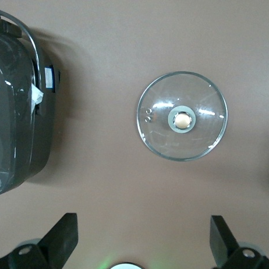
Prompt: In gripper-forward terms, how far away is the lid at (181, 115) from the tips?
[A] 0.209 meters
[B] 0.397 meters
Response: [B] 0.397 meters

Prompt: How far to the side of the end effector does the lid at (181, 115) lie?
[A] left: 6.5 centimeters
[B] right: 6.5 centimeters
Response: [B] right: 6.5 centimeters

